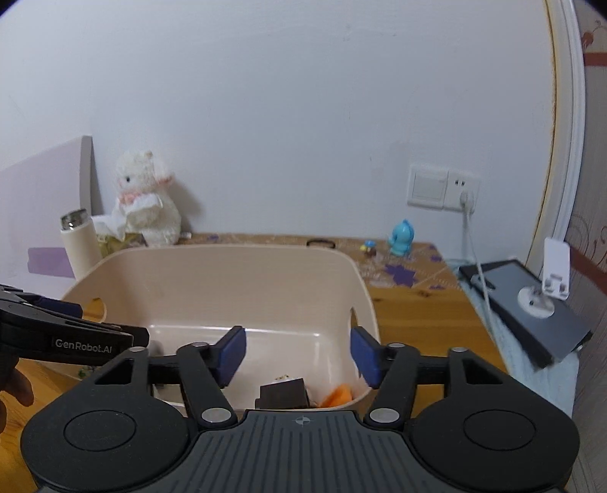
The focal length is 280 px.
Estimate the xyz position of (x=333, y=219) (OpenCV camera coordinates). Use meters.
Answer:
(0.065, -0.060, 0.614)

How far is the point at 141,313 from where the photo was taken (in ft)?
1.09

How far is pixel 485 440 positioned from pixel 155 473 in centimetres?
6.5

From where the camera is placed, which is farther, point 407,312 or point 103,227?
point 103,227

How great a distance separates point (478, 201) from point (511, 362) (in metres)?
0.36

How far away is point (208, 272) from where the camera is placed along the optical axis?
1.051ft

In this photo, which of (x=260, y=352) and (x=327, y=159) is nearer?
(x=260, y=352)

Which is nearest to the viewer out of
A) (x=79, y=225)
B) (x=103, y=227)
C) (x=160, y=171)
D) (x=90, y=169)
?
(x=79, y=225)

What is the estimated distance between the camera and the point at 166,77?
49.6 cm

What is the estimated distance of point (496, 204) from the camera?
56.0cm

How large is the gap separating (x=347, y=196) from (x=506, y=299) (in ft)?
1.30

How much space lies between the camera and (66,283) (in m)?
0.62

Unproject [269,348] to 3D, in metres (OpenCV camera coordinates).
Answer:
(-0.041, 0.120, 0.320)

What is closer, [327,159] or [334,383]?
[334,383]

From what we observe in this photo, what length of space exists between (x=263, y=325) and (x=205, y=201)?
383 mm

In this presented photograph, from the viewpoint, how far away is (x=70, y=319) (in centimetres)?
11.8

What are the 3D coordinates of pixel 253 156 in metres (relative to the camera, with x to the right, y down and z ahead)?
(-0.104, -0.188, 0.570)

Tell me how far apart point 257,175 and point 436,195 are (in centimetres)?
38.6

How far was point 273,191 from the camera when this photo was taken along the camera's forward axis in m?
0.60

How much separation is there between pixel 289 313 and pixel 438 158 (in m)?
0.45

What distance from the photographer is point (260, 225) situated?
0.64m

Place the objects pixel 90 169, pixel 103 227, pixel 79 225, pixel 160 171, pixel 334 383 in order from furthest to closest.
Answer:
pixel 90 169, pixel 160 171, pixel 103 227, pixel 79 225, pixel 334 383

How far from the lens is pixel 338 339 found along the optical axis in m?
0.30
